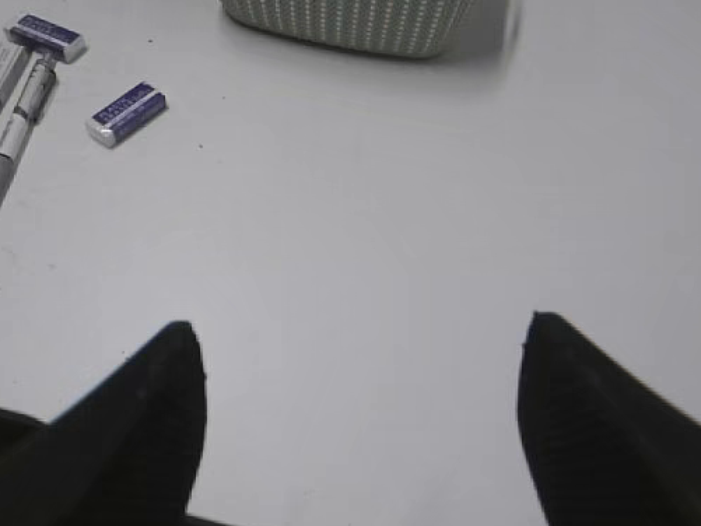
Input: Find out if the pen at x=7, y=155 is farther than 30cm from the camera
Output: Yes.
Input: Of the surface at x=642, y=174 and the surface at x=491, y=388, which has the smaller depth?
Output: The surface at x=491, y=388.
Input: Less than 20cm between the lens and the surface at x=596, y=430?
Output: Yes.
